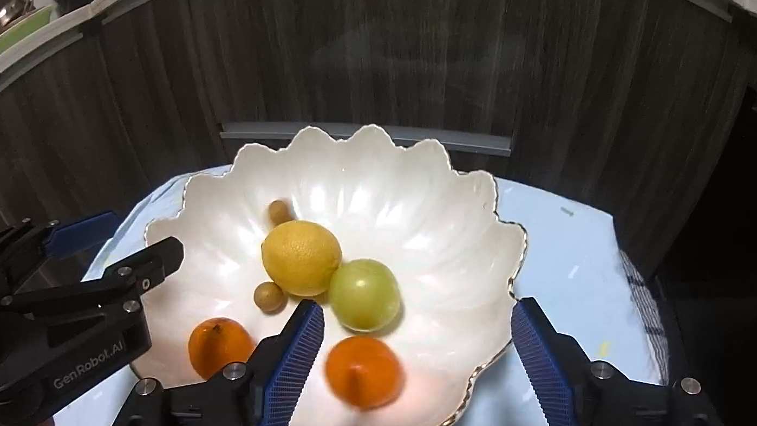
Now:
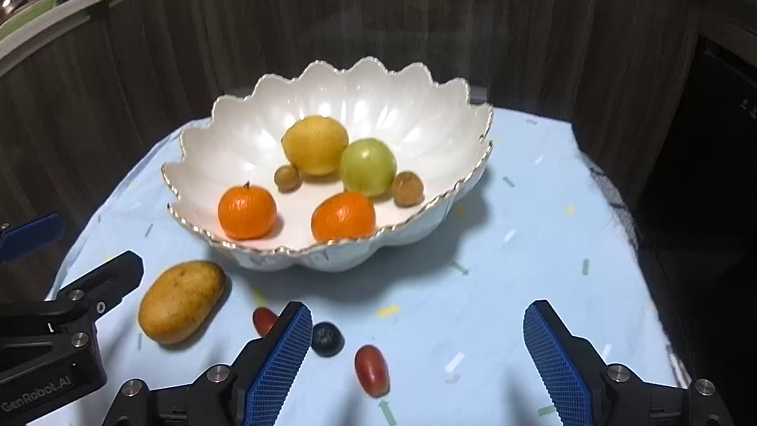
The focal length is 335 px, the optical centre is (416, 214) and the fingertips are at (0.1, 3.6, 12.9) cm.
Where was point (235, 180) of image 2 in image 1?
[210, 297]
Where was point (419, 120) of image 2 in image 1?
[430, 220]
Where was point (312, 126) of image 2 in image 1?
[297, 243]
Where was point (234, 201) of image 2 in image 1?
[204, 341]
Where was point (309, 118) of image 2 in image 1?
[293, 224]
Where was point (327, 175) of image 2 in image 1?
[316, 296]
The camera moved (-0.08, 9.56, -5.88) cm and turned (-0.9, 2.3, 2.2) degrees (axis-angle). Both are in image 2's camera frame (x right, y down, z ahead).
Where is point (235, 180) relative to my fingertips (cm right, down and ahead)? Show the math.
In image 1: (210, 297)
Lens distortion: too large to triangulate
Depth by eye ≈ 29.2 cm
Right of the camera ≈ -17.6 cm
Down from the camera ≈ -3.3 cm
Offset = (right, down, depth) - fingertips = (-17.6, -3.3, 29.2) - (0.1, 3.6, 12.9) = (-17.7, -6.9, 16.3) cm
If I closed now, would that point be between the fingertips? no
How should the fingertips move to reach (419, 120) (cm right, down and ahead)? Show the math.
In image 1: (430, 220)
Lens distortion: small
Corrected for the turn = (430, 220) rotated by (0.9, -2.3, -2.2) degrees = (417, 214)
Parallax in y = 214 - 120 = 94 px
Pixels from centre = 214 - 214 = 0 px
Depth = (focal length · move down - pixels from centre · move ahead) / parallax = (335 · 9.56 - 0 · (-5.88)) / 94 = (3202.6 - 0) / 94 = 3202.6 / 94 = 34.1 cm
Right of the camera ≈ 0.3 cm
Down from the camera ≈ -9.8 cm
Offset = (right, down, depth) - fingertips = (0.3, -9.8, 34.1) - (0.1, 3.6, 12.9) = (0.2, -13.4, 21.2) cm
If I closed now, would that point be between the fingertips? no
